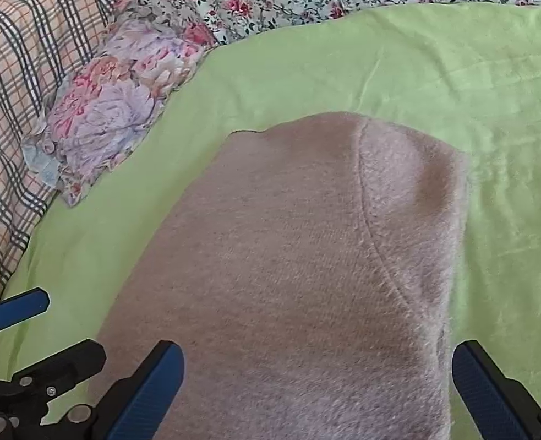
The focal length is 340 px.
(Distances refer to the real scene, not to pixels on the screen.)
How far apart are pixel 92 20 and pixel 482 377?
33.18 inches

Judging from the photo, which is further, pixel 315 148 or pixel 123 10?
pixel 123 10

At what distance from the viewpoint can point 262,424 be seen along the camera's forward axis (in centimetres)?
13.4

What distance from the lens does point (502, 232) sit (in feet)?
0.618

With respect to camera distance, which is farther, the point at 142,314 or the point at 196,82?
the point at 196,82

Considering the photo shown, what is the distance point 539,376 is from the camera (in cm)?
11.3

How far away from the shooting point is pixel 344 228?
0.186 meters

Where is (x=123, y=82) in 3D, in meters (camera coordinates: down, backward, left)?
(-0.274, -0.594, 0.300)

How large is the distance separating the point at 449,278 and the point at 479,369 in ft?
0.258

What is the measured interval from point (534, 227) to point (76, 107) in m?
0.727

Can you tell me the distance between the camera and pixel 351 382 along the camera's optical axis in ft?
0.413

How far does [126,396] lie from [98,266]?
341mm

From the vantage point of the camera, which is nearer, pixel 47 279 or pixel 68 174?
pixel 47 279

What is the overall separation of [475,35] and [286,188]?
321mm

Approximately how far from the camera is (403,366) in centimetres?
11.9

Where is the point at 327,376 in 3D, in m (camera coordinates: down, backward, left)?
(0.066, -0.131, -0.023)

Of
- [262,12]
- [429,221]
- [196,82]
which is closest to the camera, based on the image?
[429,221]

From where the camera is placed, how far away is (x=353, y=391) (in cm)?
12.4

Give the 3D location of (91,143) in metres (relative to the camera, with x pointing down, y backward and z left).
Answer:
(-0.148, -0.569, 0.341)

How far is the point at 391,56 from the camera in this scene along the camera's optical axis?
1.193ft

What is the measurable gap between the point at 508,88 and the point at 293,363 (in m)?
0.331

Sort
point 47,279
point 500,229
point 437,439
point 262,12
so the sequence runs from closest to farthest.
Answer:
point 437,439
point 500,229
point 47,279
point 262,12

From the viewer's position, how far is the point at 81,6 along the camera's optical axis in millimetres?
540
